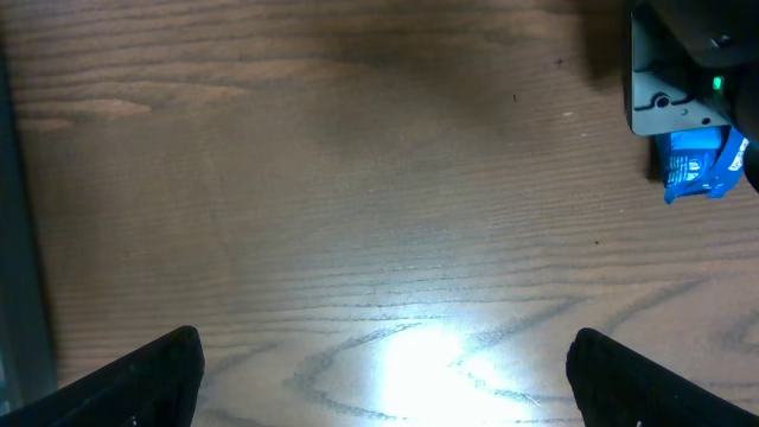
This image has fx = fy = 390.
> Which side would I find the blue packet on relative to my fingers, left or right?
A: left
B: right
B
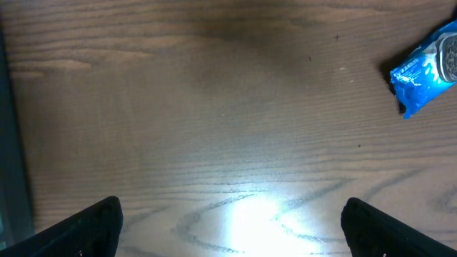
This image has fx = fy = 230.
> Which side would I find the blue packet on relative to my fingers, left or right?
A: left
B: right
B
